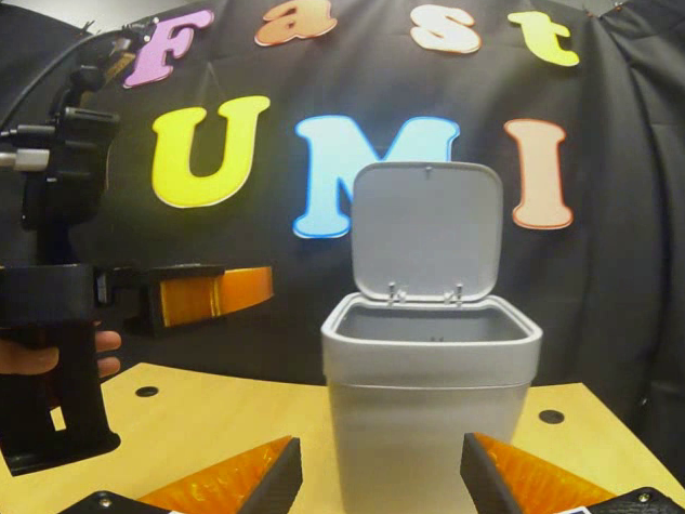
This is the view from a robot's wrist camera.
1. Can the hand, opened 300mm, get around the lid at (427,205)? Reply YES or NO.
YES.
